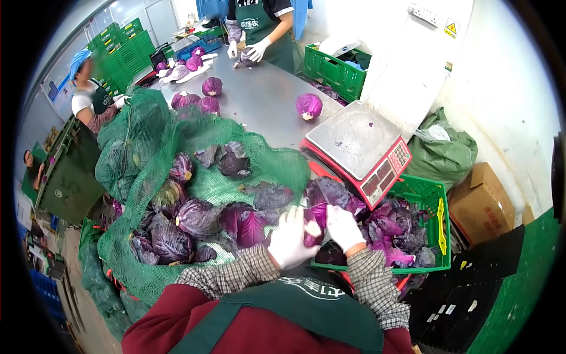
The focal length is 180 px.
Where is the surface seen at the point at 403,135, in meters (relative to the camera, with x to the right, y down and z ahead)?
(0.827, -0.314, 1.097)

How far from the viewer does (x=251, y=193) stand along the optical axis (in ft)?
1.824

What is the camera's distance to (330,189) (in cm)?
54.3

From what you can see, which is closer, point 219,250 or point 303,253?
point 303,253

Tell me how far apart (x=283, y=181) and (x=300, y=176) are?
5.5cm

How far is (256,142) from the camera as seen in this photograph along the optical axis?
1.804 feet

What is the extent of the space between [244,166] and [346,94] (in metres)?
1.103

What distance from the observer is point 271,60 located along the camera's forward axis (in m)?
1.075

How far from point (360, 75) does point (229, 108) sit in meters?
0.919

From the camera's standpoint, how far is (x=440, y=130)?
33.08 inches

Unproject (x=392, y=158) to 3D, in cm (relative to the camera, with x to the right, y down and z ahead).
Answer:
(35.2, -6.7, 54.2)

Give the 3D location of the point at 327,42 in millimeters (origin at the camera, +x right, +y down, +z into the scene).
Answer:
(324, -1159, 1203)

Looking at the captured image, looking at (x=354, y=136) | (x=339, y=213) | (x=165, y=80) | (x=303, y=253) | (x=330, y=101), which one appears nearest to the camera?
(x=303, y=253)

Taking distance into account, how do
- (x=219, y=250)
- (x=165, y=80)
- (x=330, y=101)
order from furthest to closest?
(x=165, y=80)
(x=330, y=101)
(x=219, y=250)

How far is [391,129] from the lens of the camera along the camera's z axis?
55.7 cm

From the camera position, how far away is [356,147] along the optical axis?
1.685 ft

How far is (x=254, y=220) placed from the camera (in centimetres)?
51.8

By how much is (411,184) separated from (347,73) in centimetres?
91.2

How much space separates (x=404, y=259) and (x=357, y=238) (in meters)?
0.335

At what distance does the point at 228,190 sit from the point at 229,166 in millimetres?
98

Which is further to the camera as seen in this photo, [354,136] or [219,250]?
[354,136]

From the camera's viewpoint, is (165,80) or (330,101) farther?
(165,80)

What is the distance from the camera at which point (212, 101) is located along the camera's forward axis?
0.682 metres
